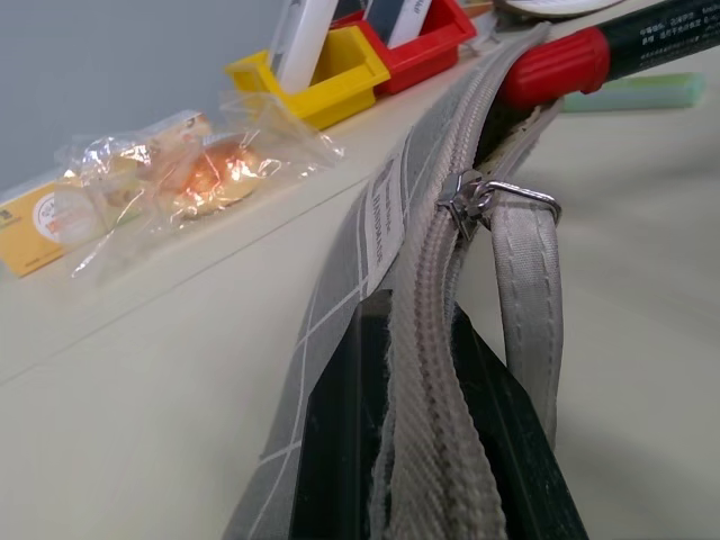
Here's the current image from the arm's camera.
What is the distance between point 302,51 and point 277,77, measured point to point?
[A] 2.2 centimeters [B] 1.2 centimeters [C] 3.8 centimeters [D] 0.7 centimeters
[C]
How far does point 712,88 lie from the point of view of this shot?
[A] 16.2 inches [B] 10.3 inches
[B]
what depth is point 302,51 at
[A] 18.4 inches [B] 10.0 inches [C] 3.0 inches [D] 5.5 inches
[A]
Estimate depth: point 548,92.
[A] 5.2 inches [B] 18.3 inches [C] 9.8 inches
[A]
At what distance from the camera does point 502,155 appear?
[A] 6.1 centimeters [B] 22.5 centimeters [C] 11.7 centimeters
[C]
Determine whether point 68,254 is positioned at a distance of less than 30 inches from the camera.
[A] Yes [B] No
[A]
